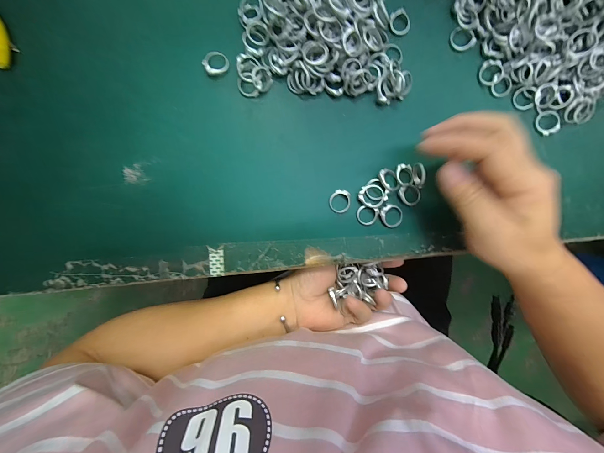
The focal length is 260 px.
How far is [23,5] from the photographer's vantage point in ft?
0.707

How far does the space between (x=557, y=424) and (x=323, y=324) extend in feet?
0.569

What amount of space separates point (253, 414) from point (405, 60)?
11.99 inches

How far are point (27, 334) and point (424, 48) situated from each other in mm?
1469

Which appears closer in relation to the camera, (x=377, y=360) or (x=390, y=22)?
(x=377, y=360)

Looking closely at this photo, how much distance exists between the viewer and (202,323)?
239 millimetres

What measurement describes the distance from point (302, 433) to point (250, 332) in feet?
0.373

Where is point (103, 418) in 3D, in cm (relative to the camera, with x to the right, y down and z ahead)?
(-10.4, 10.0, 13.4)

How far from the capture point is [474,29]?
240mm

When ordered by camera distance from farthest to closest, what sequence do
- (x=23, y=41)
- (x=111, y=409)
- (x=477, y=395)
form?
(x=23, y=41) > (x=477, y=395) > (x=111, y=409)

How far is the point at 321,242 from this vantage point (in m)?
0.242

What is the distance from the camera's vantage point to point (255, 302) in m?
0.249

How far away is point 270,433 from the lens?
0.442ft

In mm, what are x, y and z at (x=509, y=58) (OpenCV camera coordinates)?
(197, -159, 242)

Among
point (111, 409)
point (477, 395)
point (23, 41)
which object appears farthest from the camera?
point (23, 41)

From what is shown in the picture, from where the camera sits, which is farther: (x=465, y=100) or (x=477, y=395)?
(x=465, y=100)

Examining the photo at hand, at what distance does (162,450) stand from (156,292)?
3.178 feet

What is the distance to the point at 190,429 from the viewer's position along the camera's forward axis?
13.4 cm

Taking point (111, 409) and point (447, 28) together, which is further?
point (447, 28)

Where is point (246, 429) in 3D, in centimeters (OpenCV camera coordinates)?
(-2.9, 10.5, 13.2)

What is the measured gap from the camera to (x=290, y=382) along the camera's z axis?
163 millimetres

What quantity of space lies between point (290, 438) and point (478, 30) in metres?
0.358

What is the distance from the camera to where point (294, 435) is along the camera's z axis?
0.456 ft
